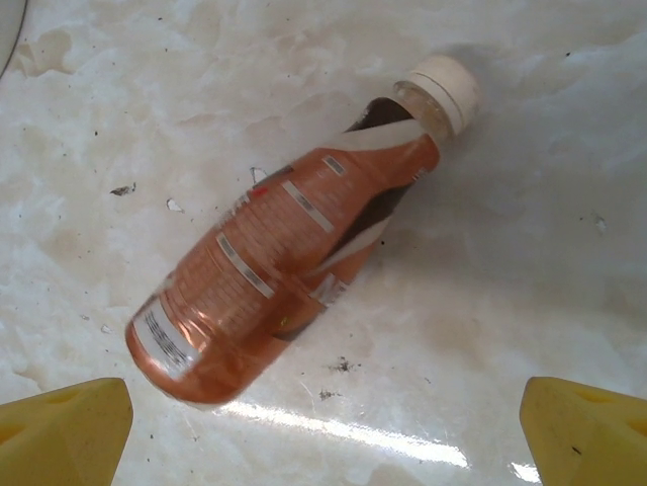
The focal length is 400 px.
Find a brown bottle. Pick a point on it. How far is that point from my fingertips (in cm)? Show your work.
Where the fingertips would meet: pixel (326, 397), depth ≈ 9.3 cm
Brown bottle: pixel (283, 273), depth ≈ 12.7 cm
Forward = object depth - fingertip depth = 12.7 - 9.3 = 3.4 cm
Right of the fingertips ≈ -1.3 cm
Down from the fingertips ≈ -2.7 cm
Distance = √(forward² + right² + down²) = √(3.4² + (-1.3)² + (-2.7)²) = 4.5 cm
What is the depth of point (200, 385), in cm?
13.7
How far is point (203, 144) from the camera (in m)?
0.208
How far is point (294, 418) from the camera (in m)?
0.194
